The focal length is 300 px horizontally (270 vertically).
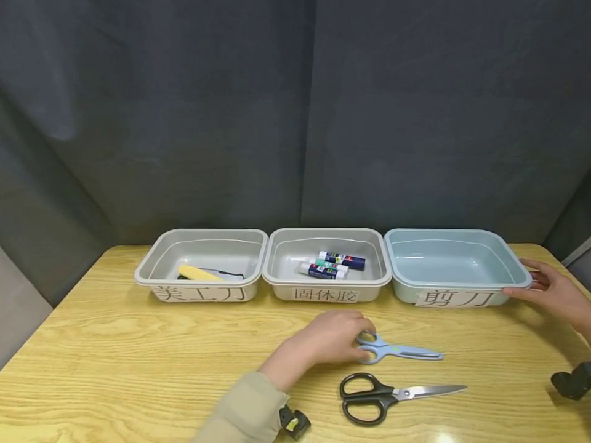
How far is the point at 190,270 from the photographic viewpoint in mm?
602

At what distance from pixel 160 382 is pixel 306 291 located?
0.871ft

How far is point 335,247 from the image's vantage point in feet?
2.133

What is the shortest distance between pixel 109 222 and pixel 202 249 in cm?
20.3

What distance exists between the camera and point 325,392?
1.396 ft

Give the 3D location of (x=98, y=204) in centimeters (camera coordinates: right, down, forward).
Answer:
(-39.1, -3.7, 61.4)

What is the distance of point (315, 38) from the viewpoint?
382mm

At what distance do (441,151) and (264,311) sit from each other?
0.438 metres

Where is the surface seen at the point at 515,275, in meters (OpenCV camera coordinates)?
(0.373, 0.103, 0.499)

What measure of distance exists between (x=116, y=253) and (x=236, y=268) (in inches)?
12.36

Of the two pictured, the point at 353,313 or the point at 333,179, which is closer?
the point at 353,313

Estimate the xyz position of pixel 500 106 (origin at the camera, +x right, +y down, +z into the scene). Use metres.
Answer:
(0.309, -0.192, 0.443)

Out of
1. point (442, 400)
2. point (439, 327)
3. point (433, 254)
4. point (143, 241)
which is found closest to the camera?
point (442, 400)

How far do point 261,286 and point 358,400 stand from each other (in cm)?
26.3

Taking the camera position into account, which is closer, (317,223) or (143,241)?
(317,223)

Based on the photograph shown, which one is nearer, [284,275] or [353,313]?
[353,313]

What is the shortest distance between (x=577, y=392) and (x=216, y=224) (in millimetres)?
634

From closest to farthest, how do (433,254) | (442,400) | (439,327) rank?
(442,400), (439,327), (433,254)

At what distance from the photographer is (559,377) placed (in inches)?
14.70

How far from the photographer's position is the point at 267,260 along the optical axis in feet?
1.789

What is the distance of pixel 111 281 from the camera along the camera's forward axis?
2.122 ft

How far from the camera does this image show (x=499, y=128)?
1.535 ft

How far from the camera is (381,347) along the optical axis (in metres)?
0.461
